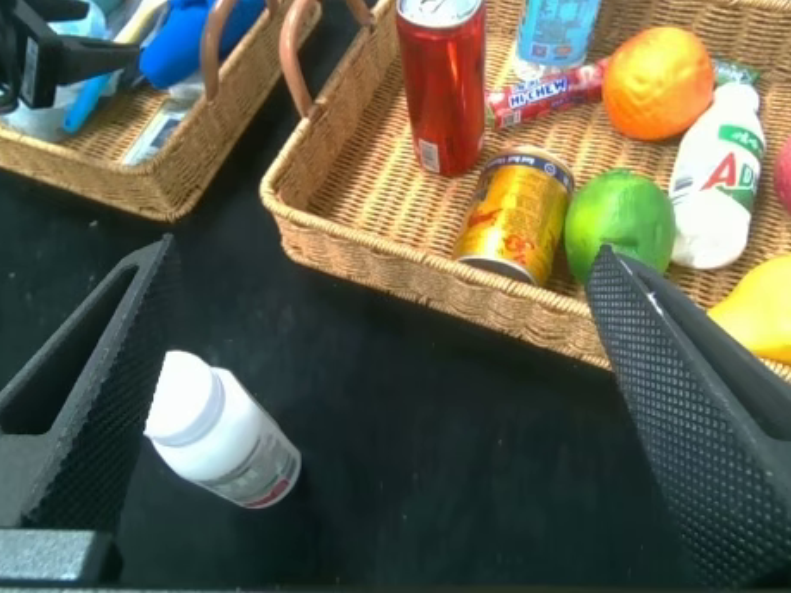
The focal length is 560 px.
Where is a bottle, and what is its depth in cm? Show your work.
Pixel: (221, 436)
Opposite edges: (198, 484), (245, 388)
Size in the image = √((245 - 198)² + (484 - 388)²) = 107 px
Physical size ≈ 5.3 cm
Depth = focal length × physical size / size in the image = 560 × 5.3 / 107 = 27.7 cm
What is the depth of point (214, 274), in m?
0.453
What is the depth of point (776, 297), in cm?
31.6
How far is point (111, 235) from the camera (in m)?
0.493
